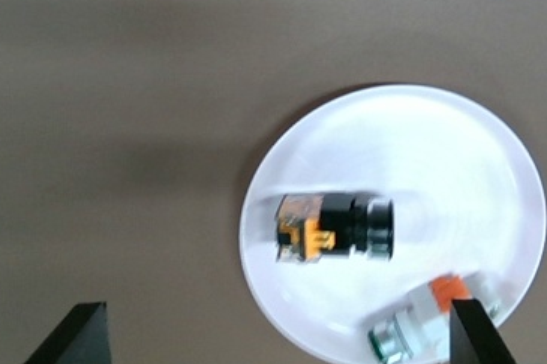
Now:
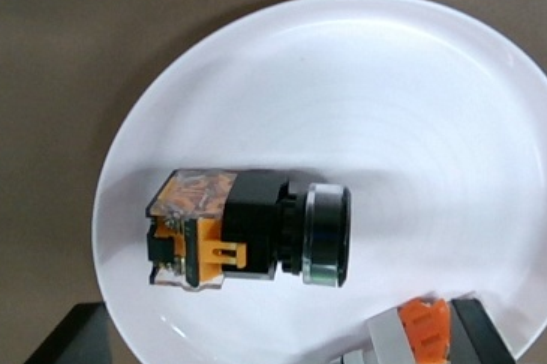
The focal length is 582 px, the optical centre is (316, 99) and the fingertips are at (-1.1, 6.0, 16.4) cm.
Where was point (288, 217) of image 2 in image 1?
[357, 219]
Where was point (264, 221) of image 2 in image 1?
[343, 220]
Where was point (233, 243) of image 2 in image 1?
[326, 233]
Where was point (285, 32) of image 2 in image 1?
[352, 108]
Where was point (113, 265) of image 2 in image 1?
[254, 249]
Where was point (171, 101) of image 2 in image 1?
[285, 152]
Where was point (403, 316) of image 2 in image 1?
[432, 287]
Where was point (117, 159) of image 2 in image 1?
[254, 188]
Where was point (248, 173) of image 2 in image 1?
[330, 194]
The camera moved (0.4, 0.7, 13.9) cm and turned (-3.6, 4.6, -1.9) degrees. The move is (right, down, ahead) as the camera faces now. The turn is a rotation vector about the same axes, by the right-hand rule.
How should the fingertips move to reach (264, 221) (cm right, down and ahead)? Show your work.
Match in image 1: (343, 220)
Lens distortion: small
With the camera's turn undone = (343, 220) rotated by (3.6, -4.6, 1.9) degrees = (293, 182)
Parallax in y = 182 - 221 = -39 px
Pixels from centre = 182 - 99 = 83 px
Depth = (focal length * move down - pixels from centre * move ahead) / parallax = (582 * 0.7 - 83 * 13.9) / (-39) = (407.4 - 1153.7) / (-39) = -746.3 / (-39) = 19.1 cm
Right of the camera = (x - centre x) * depth / focal length = (264 - 316) * 19.1 / 582 = -1.7 cm
Down from the camera = (y - centre y) * depth / focal length = (221 - 99) * 19.1 / 582 = 4.0 cm
From the fingertips = (right, down, depth) - fingertips = (-1.7, 4.0, 19.1) - (-1.1, 6.0, 16.4) = (-0.6, -2.0, 2.7) cm
Would the fingertips close on that exact spot? no
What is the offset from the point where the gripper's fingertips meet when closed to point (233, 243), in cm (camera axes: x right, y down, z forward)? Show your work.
Match in image 1: (326, 233)
Lens distortion: small
With the camera's turn undone = (326, 233) rotated by (3.6, -4.6, 1.9) degrees = (276, 195)
Parallax in y = 195 - 243 = -48 px
Pixels from centre = 195 - 99 = 96 px
Depth = (focal length * move down - pixels from centre * move ahead) / parallax = (582 * 0.7 - 96 * 13.9) / (-48) = (407.4 - 1334.4) / (-48) = -927 / (-48) = 19.3 cm
Right of the camera = (x - centre x) * depth / focal length = (233 - 316) * 19.3 / 582 = -2.8 cm
Down from the camera = (y - centre y) * depth / focal length = (243 - 99) * 19.3 / 582 = 4.8 cm
From the fingertips = (right, down, depth) - fingertips = (-2.8, 4.8, 19.3) - (-1.1, 6.0, 16.4) = (-1.7, -1.2, 2.9) cm
Would the fingertips close on that exact spot? no
